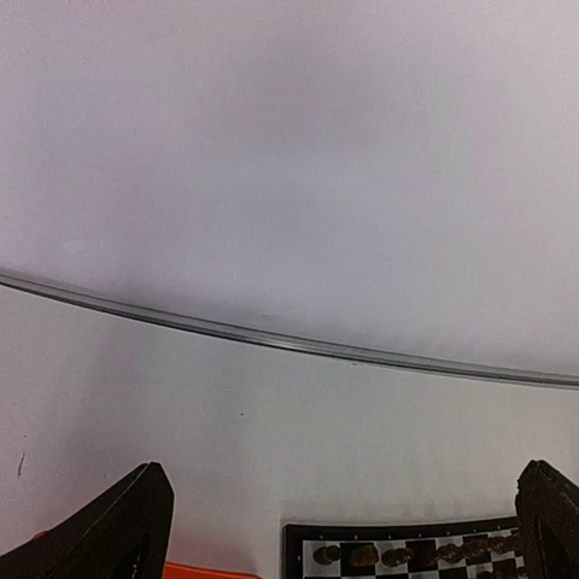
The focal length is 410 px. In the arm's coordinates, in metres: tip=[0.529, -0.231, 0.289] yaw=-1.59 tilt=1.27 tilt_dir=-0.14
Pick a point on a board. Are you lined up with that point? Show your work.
Board: at (302, 539)
Going straight down, the gripper lands at: (223, 571)
Gap right in the image ~ 0.062 m
Gap up in the image ~ 0.035 m
Image right, in the arm's axes = (cos(yaw), sin(yaw)) = (cos(-1.59), sin(-1.59)) = (-0.019, -1.000)
Image up, in the arm's axes = (-sin(yaw), cos(yaw)) = (1.000, -0.019)
Move = gap right * image right + gap up * image up = 0.062 * (-0.019, -1.000) + 0.035 * (1.000, -0.019) = (0.034, -0.063) m
New position = tip + move = (0.529, -0.231) + (0.034, -0.063) = (0.563, -0.294) m
Length of the move = sqrt(0.034**2 + (-0.063)**2) = 0.072 m
Lined up (within 0.02 m)? 0.072 >= 0.02, so no
